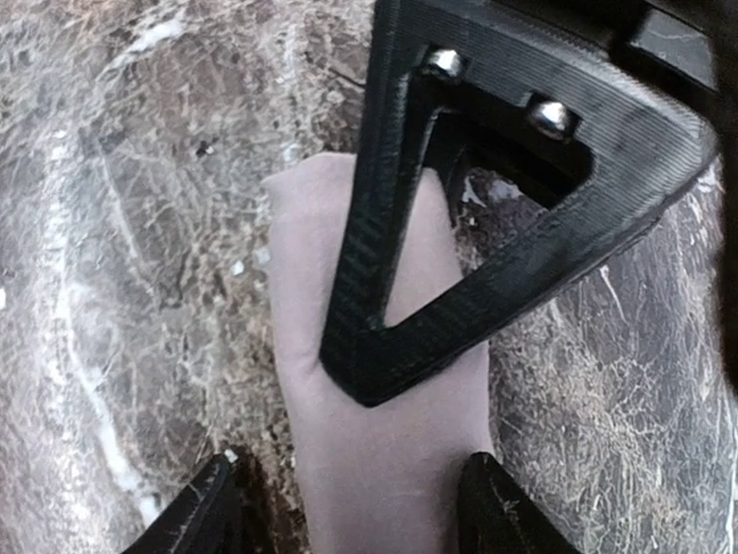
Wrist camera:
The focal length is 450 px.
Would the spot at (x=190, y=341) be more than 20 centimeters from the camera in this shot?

no

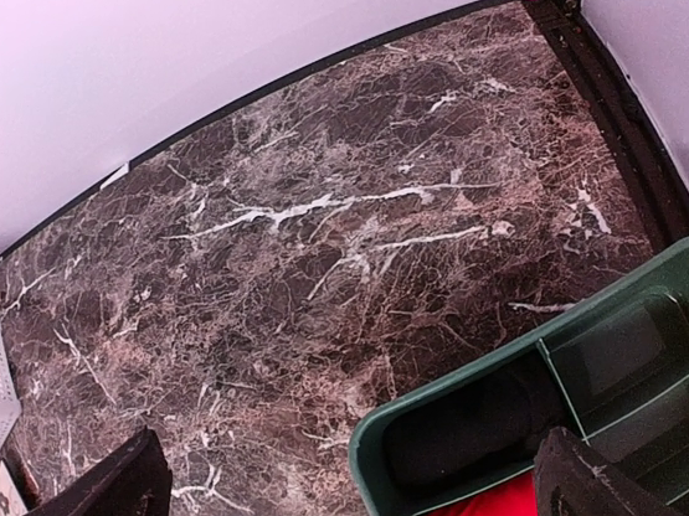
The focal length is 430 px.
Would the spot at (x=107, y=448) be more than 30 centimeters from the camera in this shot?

yes

